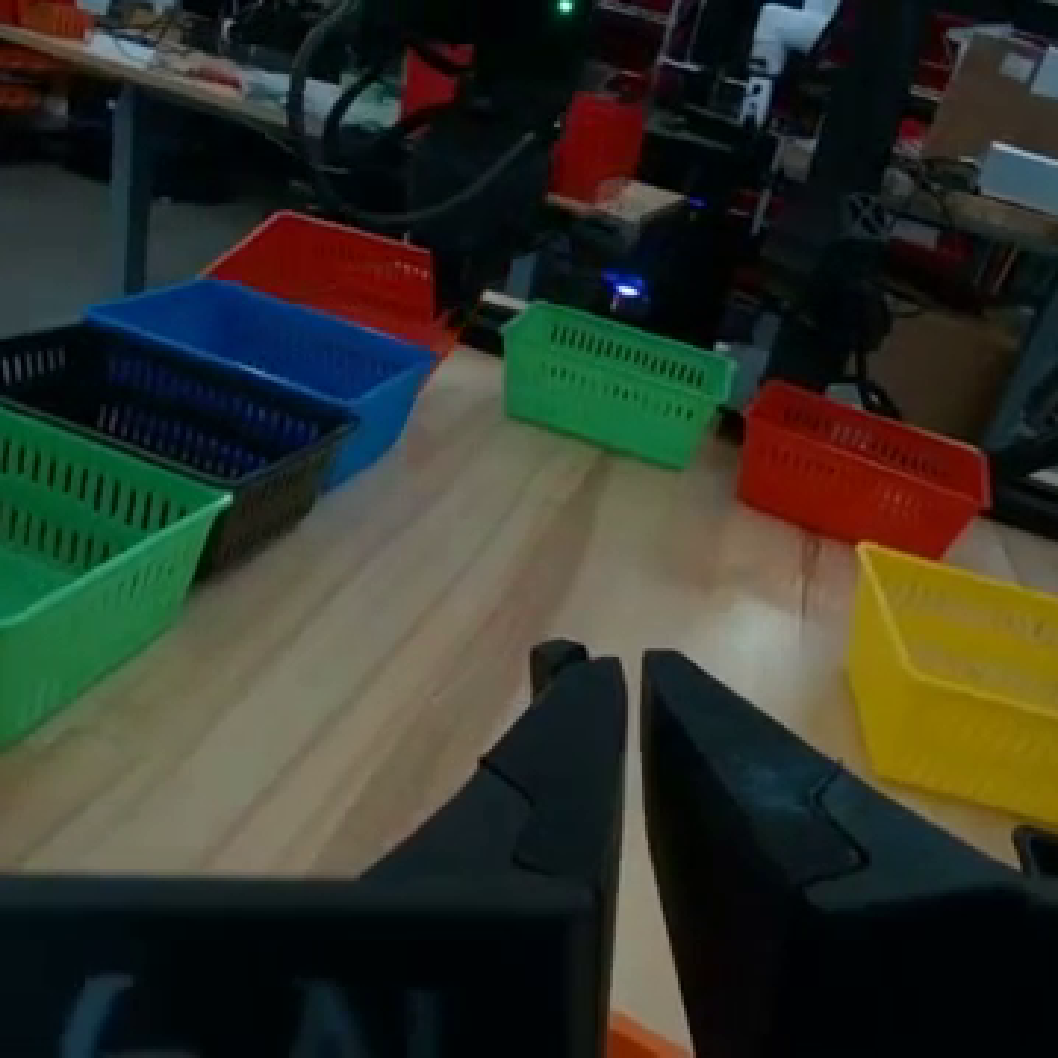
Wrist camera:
> On the image's horizontal axis, does the black basket at pixel column 225, row 425 fall left or right of the red basket at pixel column 853, row 473?
left
> The red basket at pixel column 853, row 473: which way does the green basket at pixel column 602, row 381 have to move to get there, right or left?
right
> Is the red basket at pixel column 853, row 473 narrow enough to fit between fingers with a 320 mm opening? (yes/no)
yes
